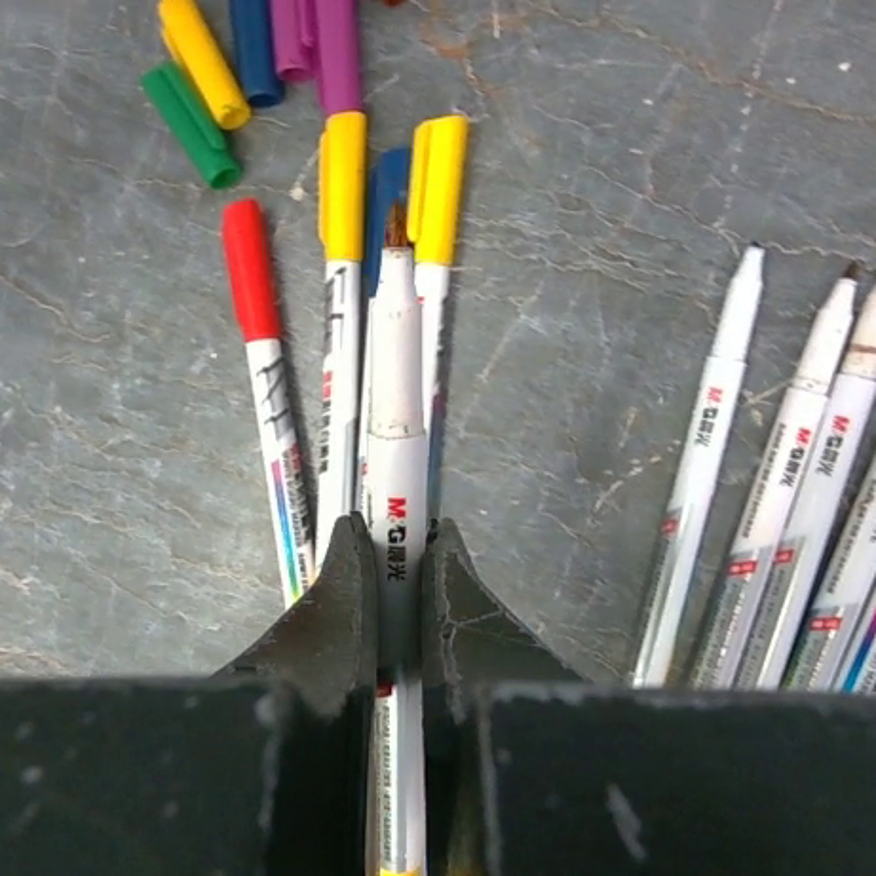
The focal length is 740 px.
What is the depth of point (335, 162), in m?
0.209
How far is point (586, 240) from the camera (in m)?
0.204
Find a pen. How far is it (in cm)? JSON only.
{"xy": [683, 527], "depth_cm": 19.3}
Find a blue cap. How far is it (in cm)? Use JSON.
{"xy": [259, 80], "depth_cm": 21.4}
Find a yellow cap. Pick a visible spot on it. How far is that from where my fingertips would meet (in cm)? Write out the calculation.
Where the fingertips would meet: at (404, 542), depth: about 14.9 cm
Yellow cap: at (438, 160), depth: about 20.2 cm
Forward = object depth - fingertip depth = 20.2 - 14.9 = 5.3 cm
Right of the fingertips: about 0.8 cm
Down from the fingertips: about -9.8 cm
Straight-line distance = sqrt(forward^2 + right^2 + down^2) = sqrt(5.3^2 + 0.8^2 + (-9.8)^2) = 11.2 cm
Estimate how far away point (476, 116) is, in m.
0.210
